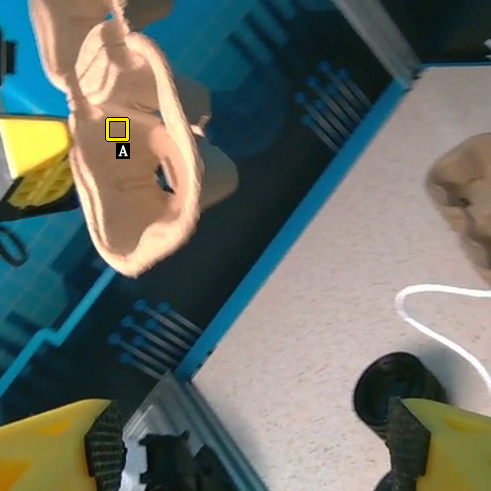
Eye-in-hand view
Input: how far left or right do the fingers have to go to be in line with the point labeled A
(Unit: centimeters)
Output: It comes to 7.2 cm left.
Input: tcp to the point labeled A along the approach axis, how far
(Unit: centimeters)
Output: About 20.9 cm.
